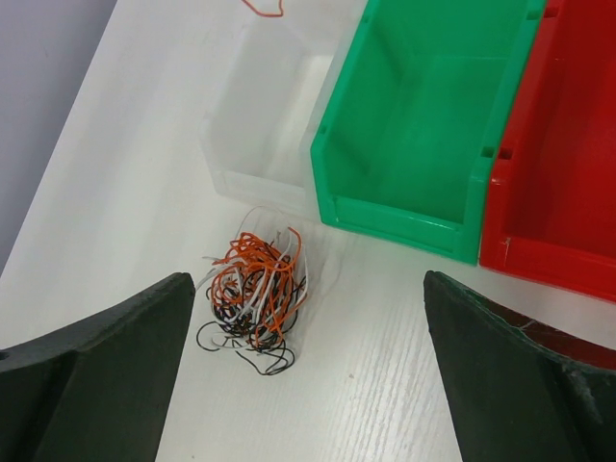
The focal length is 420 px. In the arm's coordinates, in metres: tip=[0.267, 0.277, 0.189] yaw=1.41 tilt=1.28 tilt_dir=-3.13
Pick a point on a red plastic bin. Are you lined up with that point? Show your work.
Red plastic bin: pixel (602, 212)
Where the gripper would land, going straight down: (428, 329)
Offset right in the picture ≈ 0.117 m
Offset up in the picture ≈ 0.067 m
Picture right, in the arm's axes = (cos(yaw), sin(yaw)) = (cos(1.41), sin(1.41)) = (0.160, 0.987)
Picture up, in the arm's axes = (-sin(yaw), cos(yaw)) = (-0.987, 0.160)
Move = offset right × picture right + offset up × picture up = 0.117 × (0.160, 0.987) + 0.067 × (-0.987, 0.160) = (-0.047, 0.126) m
New position = tip + move = (0.267, 0.277) + (-0.047, 0.126) = (0.220, 0.403) m
Distance to move = √((-0.047)² + 0.126²) = 0.134 m
Lined up (within 0.02 m)? 0.134 ≥ 0.02, so no
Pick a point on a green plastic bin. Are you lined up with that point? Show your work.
Green plastic bin: pixel (418, 110)
Where the gripper would land, going straight down: (428, 329)
Offset right in the picture ≈ 0.009 m (as if seen from straight overhead; perspective puts the point's pixel left of the landing spot)
Offset up in the picture ≈ 0.179 m
Picture right, in the arm's axes = (cos(yaw), sin(yaw)) = (cos(1.41), sin(1.41)) = (0.160, 0.987)
Picture up, in the arm's axes = (-sin(yaw), cos(yaw)) = (-0.987, 0.160)
Move = offset right × picture right + offset up × picture up = 0.009 × (0.160, 0.987) + 0.179 × (-0.987, 0.160) = (-0.175, 0.038) m
New position = tip + move = (0.267, 0.277) + (-0.175, 0.038) = (0.092, 0.315) m
Distance to move = √((-0.175)² + 0.038²) = 0.179 m
Lined up (within 0.02 m)? 0.179 ≥ 0.02, so no
